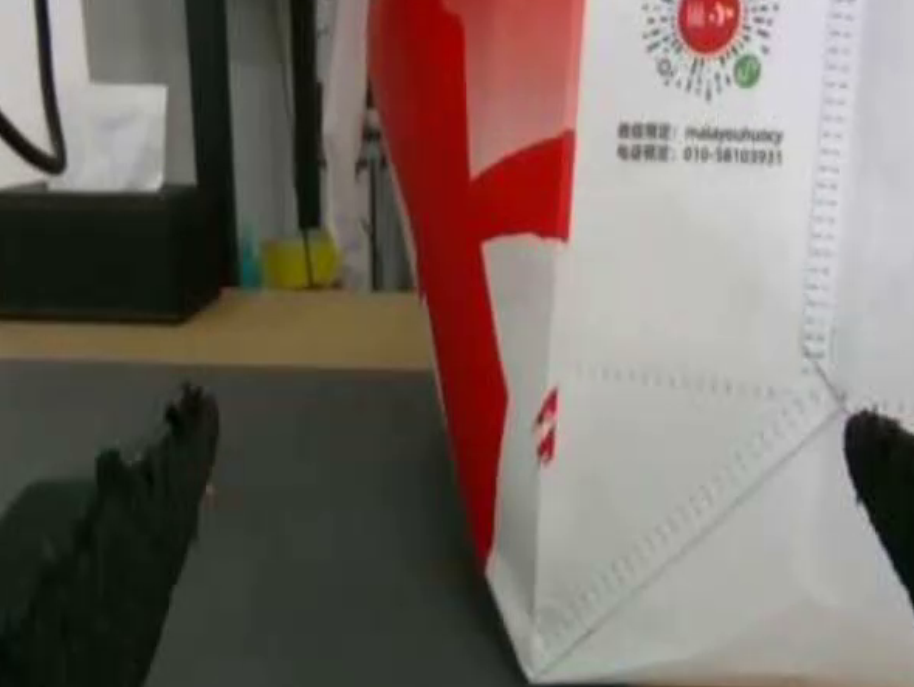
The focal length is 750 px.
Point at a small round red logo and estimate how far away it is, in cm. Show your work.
Location: (711, 14)
Edge pixels: (677, 15), (742, 15)
Apparent span = 742 - 677 = 65 px
True span: about 2.2 cm
Distance = focal length * true span / apparent span = 750 * 2.2 / 65 = 25.4 cm
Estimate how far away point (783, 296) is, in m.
0.264
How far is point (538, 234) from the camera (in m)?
0.273
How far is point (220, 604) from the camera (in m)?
0.368
